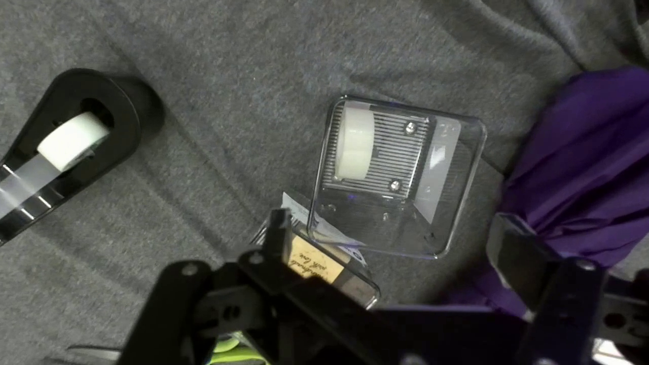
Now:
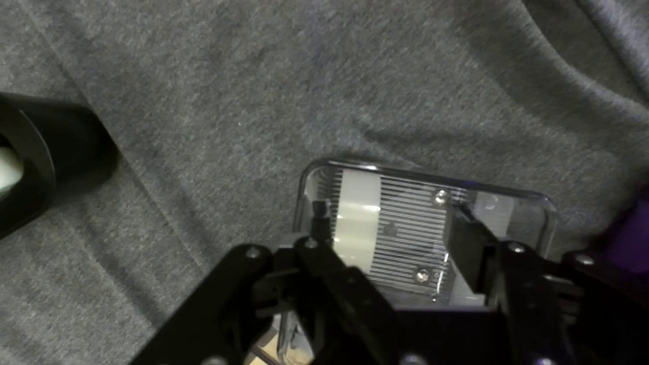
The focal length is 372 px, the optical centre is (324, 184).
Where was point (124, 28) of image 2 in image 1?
[158, 11]
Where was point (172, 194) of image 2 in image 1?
[209, 138]
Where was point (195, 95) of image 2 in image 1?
[219, 59]
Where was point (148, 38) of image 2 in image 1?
[178, 17]
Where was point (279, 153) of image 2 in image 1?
[287, 98]
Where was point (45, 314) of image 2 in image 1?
[119, 241]
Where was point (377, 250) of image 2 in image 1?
[368, 168]
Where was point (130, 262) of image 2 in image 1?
[181, 194]
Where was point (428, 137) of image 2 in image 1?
[396, 75]
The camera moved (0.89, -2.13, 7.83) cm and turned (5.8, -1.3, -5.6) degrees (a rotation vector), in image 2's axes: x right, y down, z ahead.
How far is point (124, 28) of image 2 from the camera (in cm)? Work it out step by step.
In image 1: (158, 11)
Lens distortion: small
With the camera's turn undone = (158, 11) rotated by (-5.8, 1.3, 5.6) degrees = (190, 42)
Parallax in x = 190 - 124 = 66 px
Pixels from centre = 190 - 324 = -134 px
Depth = (focal length * move right - pixels from centre * move ahead) / parallax = (372 * 0.89 - (-134) * 7.83) / 66 = (331.08 - (-1049.22)) / 66 = 1380.3 / 66 = 20.9 cm
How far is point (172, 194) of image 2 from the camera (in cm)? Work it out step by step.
In image 1: (209, 138)
Lens distortion: small
With the camera's turn undone = (209, 138) rotated by (-5.8, 1.3, 5.6) degrees = (222, 166)
Parallax in x = 222 - 172 = 50 px
Pixels from centre = 222 - 324 = -102 px
Depth = (focal length * move right - pixels from centre * move ahead) / parallax = (372 * 0.89 - (-102) * 7.83) / 50 = (331.08 - (-798.66)) / 50 = 1129.74 / 50 = 22.6 cm
